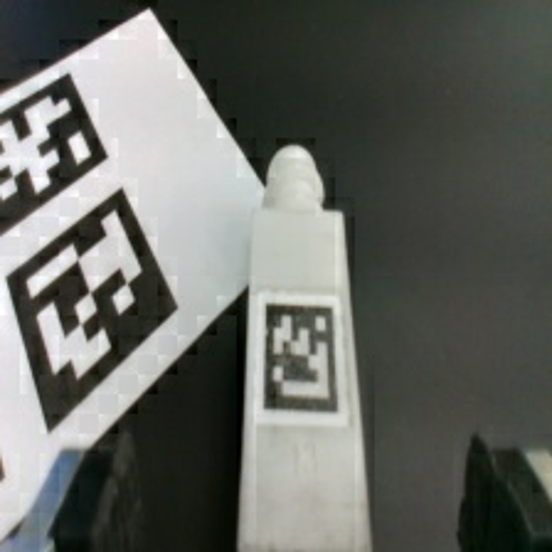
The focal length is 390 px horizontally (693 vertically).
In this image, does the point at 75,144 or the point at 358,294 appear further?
the point at 75,144

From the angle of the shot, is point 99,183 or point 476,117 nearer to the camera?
point 99,183

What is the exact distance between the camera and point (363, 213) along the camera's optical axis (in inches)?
6.82

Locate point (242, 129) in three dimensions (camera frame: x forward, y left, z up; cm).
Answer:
(19.2, 1.8, 4.0)

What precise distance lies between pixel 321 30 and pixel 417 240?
0.101m

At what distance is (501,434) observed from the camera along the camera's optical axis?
134mm

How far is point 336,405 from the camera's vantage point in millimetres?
102

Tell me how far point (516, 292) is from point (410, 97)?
7.9 centimetres

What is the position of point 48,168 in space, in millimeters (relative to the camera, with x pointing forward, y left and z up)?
(176, 104, 26)

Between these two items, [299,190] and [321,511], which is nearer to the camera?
[321,511]

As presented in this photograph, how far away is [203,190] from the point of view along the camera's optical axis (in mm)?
174

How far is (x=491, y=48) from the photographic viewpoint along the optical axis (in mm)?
228

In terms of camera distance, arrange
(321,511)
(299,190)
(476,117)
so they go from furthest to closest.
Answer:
1. (476,117)
2. (299,190)
3. (321,511)

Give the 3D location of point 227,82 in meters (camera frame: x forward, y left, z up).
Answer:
(0.206, 0.027, 0.056)

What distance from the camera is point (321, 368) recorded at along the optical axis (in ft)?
0.348

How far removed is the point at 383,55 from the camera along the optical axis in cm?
22.2

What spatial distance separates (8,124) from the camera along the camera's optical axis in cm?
18.7

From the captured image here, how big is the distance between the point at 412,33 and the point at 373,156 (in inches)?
2.88

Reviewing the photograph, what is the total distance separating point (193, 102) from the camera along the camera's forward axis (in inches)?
7.82

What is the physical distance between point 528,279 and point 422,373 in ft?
0.188

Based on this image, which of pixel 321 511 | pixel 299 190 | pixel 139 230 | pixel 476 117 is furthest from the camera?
pixel 476 117

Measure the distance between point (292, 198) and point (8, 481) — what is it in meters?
0.104

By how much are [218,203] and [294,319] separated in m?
0.072
